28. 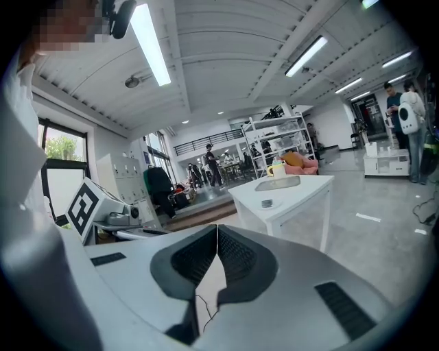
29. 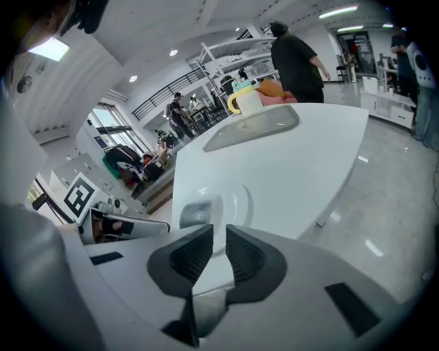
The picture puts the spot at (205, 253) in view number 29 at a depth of 0.09 meters.
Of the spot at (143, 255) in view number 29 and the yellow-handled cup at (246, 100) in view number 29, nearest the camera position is the spot at (143, 255) in view number 29.
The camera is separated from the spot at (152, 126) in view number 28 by 2.44 meters.
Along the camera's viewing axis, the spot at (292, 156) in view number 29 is 0.18 meters out.
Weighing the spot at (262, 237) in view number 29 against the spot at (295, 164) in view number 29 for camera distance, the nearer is the spot at (262, 237) in view number 29.
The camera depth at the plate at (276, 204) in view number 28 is 0.50 meters.
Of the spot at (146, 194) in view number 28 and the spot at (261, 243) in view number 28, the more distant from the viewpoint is the spot at (146, 194) in view number 28.
